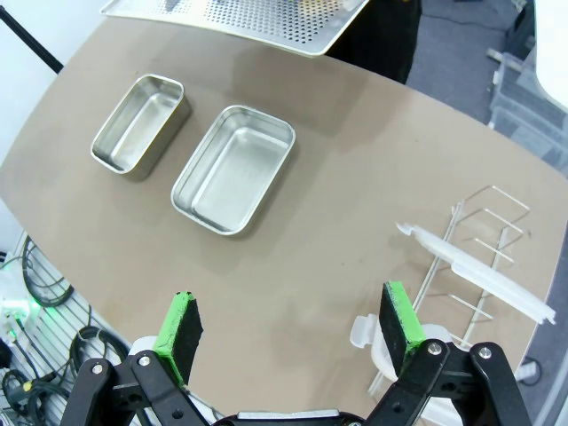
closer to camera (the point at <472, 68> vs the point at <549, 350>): point at <549, 350>
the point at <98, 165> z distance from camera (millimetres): 551
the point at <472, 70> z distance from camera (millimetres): 1484
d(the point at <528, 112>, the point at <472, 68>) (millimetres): 424
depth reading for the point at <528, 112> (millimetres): 1263
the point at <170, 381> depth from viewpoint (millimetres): 81
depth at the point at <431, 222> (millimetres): 436
